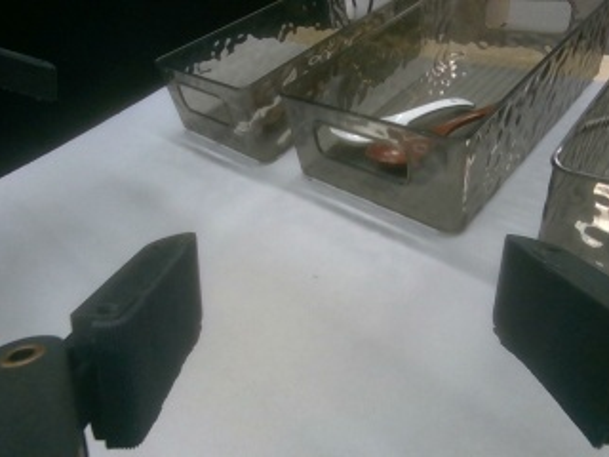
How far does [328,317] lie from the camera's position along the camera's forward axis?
0.251 meters

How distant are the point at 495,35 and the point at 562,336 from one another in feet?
1.431

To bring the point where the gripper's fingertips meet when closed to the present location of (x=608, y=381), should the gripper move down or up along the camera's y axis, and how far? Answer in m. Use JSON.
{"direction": "down", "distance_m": 0.017}

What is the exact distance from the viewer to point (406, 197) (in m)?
0.278

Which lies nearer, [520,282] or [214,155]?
[520,282]

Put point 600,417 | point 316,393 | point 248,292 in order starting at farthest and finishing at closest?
1. point 248,292
2. point 316,393
3. point 600,417

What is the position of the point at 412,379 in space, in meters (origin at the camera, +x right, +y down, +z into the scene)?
(0.056, 0.078, 0.212)

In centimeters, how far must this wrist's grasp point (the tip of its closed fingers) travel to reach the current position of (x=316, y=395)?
13.2

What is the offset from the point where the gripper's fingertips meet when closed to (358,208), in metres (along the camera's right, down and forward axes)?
(0.031, -0.024, 0.201)

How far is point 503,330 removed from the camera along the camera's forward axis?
94 millimetres

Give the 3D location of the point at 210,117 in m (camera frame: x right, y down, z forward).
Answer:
(-0.091, -0.108, 0.401)

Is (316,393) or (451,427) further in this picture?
(316,393)

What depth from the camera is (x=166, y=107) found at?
20.44 inches

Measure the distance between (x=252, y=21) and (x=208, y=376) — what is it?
1.353 ft

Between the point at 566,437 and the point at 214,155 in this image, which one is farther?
the point at 214,155

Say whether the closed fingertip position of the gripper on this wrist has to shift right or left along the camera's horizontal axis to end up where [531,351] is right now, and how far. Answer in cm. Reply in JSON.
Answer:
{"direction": "right", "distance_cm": 3.7}

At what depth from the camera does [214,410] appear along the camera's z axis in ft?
0.733

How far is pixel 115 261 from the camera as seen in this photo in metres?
0.329

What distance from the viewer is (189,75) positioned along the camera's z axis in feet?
1.240

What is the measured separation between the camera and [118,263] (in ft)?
1.074

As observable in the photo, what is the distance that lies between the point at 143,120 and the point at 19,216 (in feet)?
0.576

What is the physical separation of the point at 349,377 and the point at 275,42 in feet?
1.432

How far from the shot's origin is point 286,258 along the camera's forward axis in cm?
29.3

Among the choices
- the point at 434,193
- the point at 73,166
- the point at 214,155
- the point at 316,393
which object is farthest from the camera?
the point at 73,166

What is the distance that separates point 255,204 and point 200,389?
15.8 cm

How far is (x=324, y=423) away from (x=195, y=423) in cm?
7.0

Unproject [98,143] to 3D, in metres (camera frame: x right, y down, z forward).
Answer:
(-0.243, -0.100, 0.486)
